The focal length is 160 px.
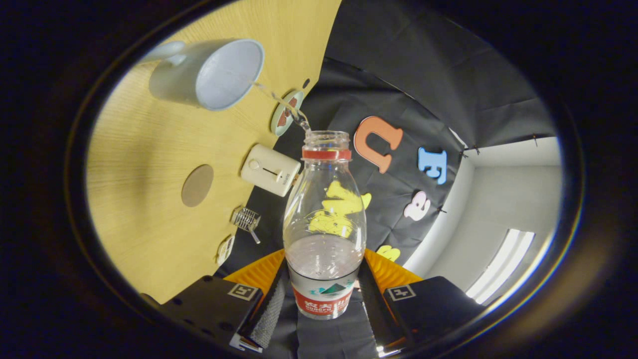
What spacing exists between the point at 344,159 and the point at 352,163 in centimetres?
82.4

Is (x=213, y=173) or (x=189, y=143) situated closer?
(x=189, y=143)

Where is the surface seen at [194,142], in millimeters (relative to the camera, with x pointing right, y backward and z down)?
(-219, -203, -83)

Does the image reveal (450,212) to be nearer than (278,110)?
No

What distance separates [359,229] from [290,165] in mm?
401

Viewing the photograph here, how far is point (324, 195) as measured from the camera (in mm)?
94

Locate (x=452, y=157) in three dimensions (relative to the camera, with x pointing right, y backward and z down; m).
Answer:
(1.161, -1.116, -0.291)

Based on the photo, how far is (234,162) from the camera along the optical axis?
0.395 metres

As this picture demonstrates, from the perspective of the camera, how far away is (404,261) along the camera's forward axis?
1.227m

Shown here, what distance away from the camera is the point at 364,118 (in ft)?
2.794

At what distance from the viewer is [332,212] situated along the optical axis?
0.093 meters

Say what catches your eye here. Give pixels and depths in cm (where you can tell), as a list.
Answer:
- table [140, 149]
- coaster [197, 185]: 26.4 cm
- cup [209, 74]
- thin stream [284, 105]: 44.3 cm
- bottle [324, 225]: 9.2 cm

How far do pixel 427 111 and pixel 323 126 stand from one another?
78.6 cm

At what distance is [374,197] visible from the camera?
0.989 metres

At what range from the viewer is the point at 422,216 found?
1151 millimetres

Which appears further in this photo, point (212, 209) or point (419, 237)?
point (419, 237)

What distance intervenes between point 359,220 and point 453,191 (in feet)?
6.000

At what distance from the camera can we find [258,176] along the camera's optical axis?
45.4cm
